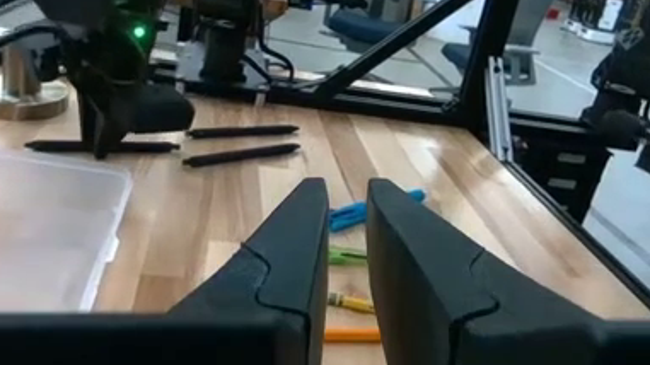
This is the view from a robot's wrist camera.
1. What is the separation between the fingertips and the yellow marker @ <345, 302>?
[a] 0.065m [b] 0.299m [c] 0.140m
b
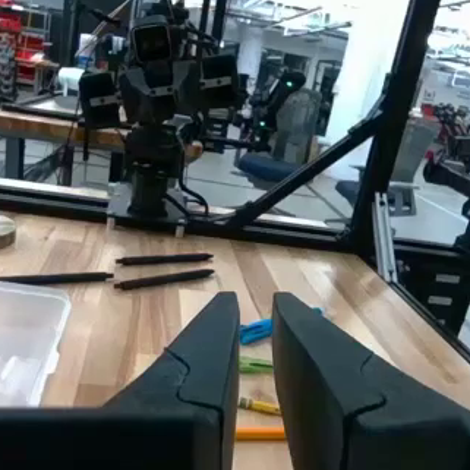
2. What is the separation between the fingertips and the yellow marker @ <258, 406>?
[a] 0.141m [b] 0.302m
b
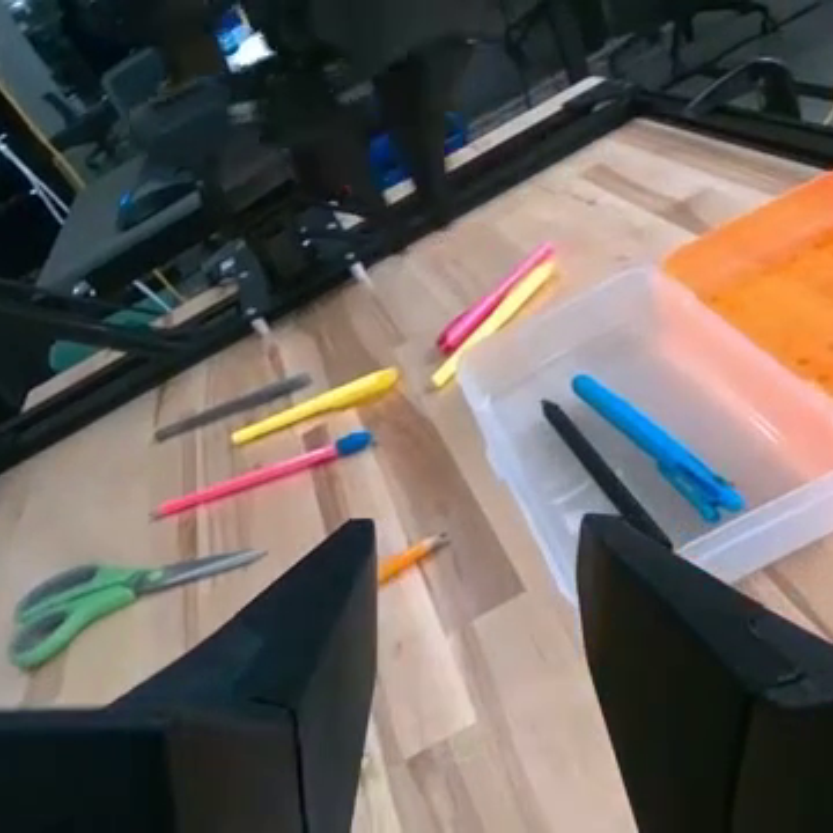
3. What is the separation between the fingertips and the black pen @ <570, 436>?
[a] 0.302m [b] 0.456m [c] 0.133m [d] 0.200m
a
